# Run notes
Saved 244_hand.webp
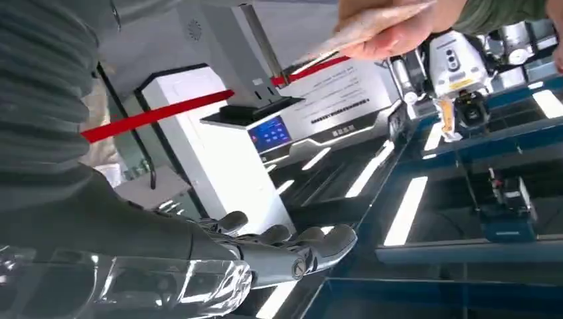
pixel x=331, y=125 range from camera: 7.68 m.
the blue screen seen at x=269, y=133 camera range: 7.97 m.
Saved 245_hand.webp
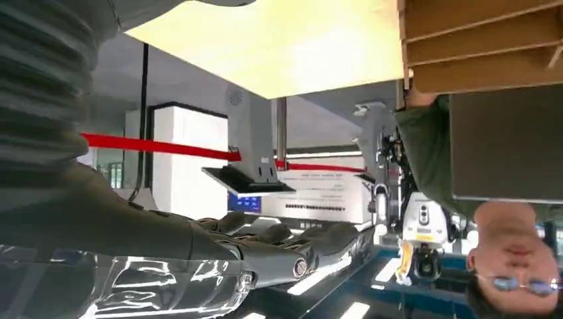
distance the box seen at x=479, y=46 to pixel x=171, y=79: 2.89 m.
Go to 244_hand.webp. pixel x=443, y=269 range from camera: 2.25 m.
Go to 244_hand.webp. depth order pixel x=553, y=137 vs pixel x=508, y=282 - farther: Pixel x=553, y=137.
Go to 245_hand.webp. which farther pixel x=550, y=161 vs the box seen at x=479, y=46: Pixel x=550, y=161.
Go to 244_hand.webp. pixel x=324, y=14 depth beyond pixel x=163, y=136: 0.62 m.
